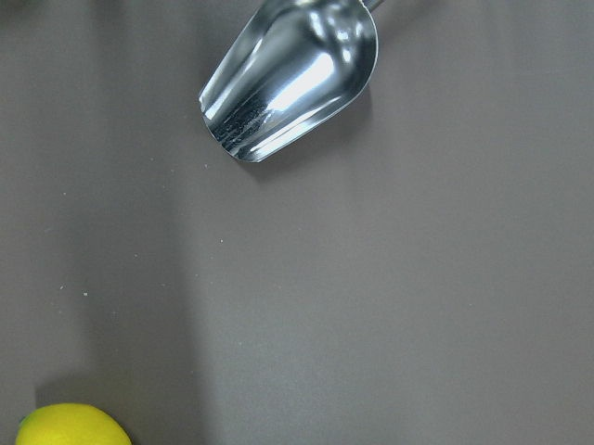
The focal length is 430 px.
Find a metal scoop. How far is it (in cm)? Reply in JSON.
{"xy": [302, 59], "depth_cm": 32.5}
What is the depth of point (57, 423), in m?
0.30
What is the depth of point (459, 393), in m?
0.37
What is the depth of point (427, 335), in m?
0.36
